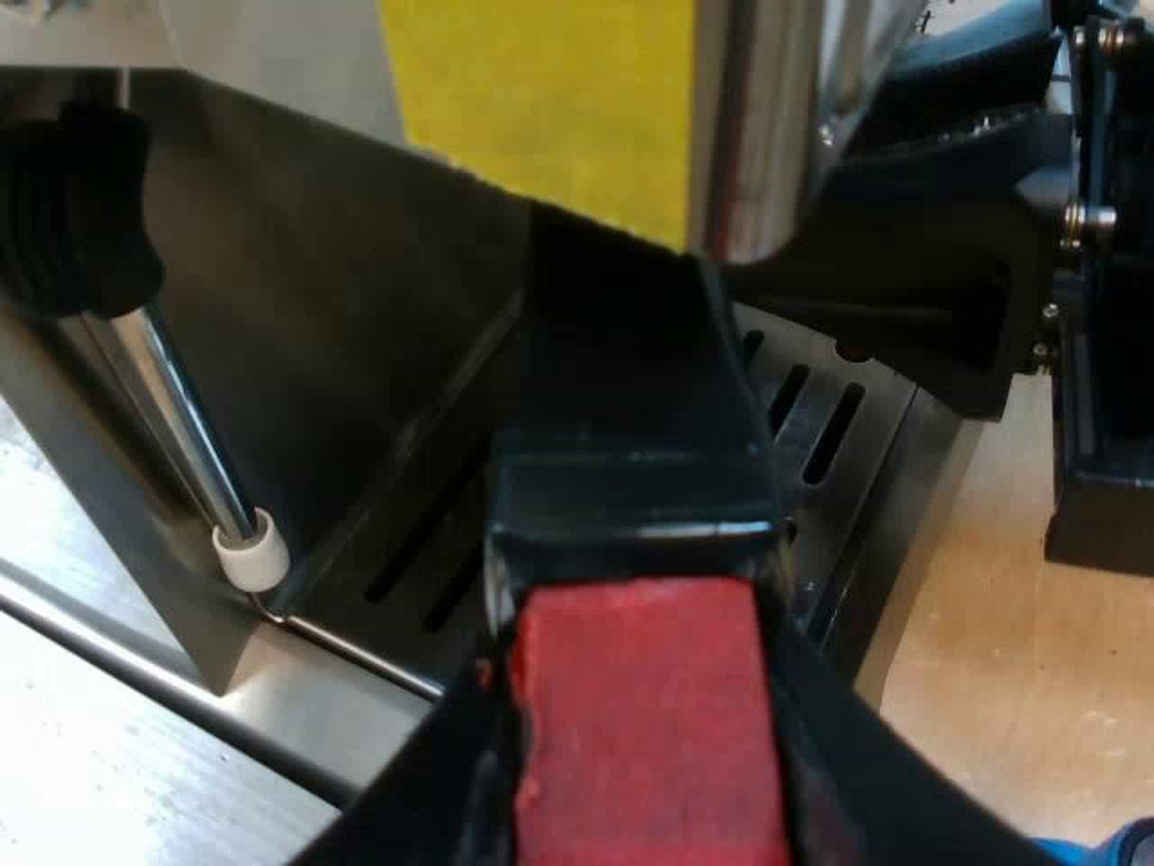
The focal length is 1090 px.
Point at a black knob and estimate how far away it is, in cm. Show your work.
Pixel: (74, 210)
Endpoints: (82, 101), (82, 313)
Size in the image = 313 - 101 = 212 px
Physical size ≈ 2.8 cm
Depth = focal length × physical size / size in the image = 1090 × 2.8 / 212 = 14.4 cm
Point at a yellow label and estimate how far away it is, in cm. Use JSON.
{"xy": [540, 91], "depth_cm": 7.9}
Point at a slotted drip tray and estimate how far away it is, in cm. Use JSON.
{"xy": [812, 408], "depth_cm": 29.0}
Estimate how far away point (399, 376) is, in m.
0.267
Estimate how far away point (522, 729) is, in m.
0.085
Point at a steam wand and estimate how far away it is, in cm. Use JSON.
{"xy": [190, 433], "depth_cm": 19.4}
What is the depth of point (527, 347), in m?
0.103
